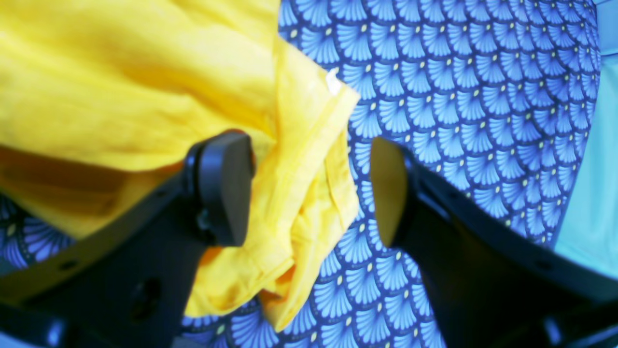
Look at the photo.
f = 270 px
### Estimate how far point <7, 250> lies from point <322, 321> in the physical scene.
approx. 17.5 centimetres

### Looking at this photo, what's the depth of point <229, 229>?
approx. 8.9 centimetres

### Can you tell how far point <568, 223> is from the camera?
approx. 26.4 centimetres

